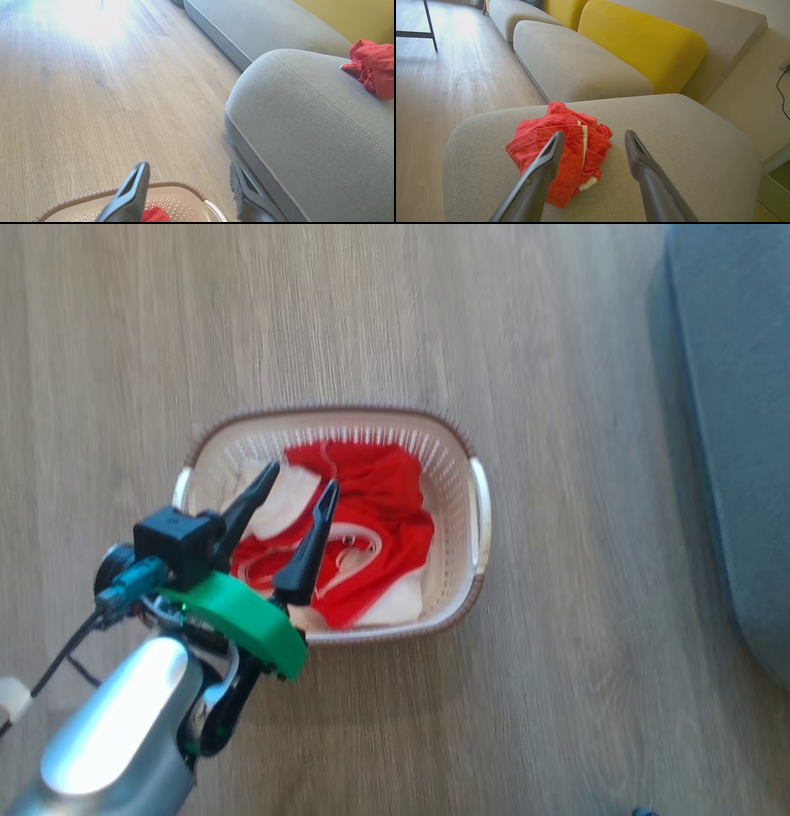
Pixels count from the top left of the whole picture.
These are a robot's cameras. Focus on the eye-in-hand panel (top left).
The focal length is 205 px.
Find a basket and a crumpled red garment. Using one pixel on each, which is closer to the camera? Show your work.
Basket: pixel (70, 204), depth ≈ 30.9 cm
Crumpled red garment: pixel (381, 67), depth ≈ 42.1 cm
Comparison: 30.9 < 42.1
Closer: basket
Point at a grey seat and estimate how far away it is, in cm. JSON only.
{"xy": [330, 156], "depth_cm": 43.0}
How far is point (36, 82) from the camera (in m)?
0.651
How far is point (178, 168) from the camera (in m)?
0.616
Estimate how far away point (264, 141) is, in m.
0.563
